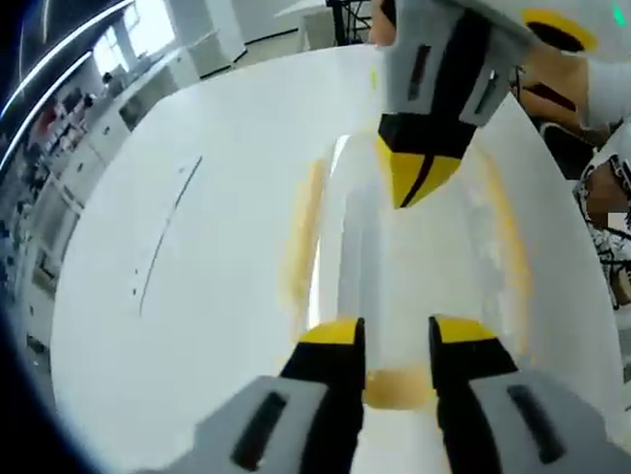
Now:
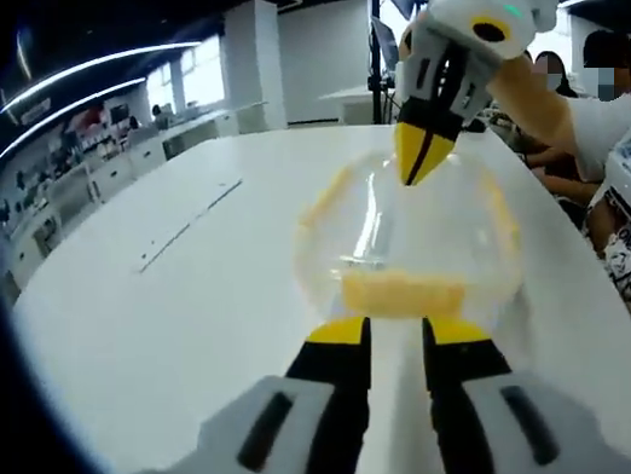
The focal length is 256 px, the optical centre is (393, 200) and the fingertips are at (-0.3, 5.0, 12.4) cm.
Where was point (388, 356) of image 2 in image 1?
[383, 353]
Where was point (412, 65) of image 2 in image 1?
[401, 62]
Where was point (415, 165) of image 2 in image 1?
[410, 192]
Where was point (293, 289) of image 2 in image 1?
[278, 294]
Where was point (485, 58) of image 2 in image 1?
[516, 35]
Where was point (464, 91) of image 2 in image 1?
[482, 88]
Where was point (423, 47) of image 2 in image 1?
[419, 25]
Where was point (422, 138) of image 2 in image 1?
[420, 164]
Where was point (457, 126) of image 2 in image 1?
[467, 138]
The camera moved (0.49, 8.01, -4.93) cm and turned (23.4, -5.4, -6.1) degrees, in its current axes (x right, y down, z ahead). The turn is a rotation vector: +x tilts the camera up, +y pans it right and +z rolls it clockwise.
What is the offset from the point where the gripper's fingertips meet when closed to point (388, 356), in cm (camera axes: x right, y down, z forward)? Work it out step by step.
In image 1: (383, 353)
Lens distortion: too large to triangulate
Depth: about 15.7 cm
Right of the camera: about -0.4 cm
Down from the camera: about 11.0 cm
From the fingertips = (right, down, depth) - fingertips = (-0.4, 11.0, 15.7) - (-0.3, 5.0, 12.4) = (-0.1, 6.0, 3.3) cm
Is that point where the fingertips would close? no
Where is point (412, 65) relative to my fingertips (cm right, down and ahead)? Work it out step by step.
In image 1: (401, 62)
Lens distortion: large, but it mostly cancels out here
Corrected for the turn = (401, 62) rotated by (-23.4, 5.4, 6.1) degrees = (431, 180)
Disparity in y = 180 - 65 = 115 px
Pixels from centre = 180 - 200 = -20 px
Depth = (focal length * move down - pixels from centre * move ahead) / disparity = (256 * 8.01 - (-20) * (-4.93)) / 115 = (2050.56 - 98.6) / 115 = 1951.96 / 115 = 17.0 cm
Right of the camera: about 1.4 cm
Down from the camera: about -9.9 cm
From the fingertips = (right, down, depth) - fingertips = (1.4, -9.9, 17.0) - (-0.3, 5.0, 12.4) = (1.7, -14.9, 4.6) cm
Is that point where the fingertips would close? no
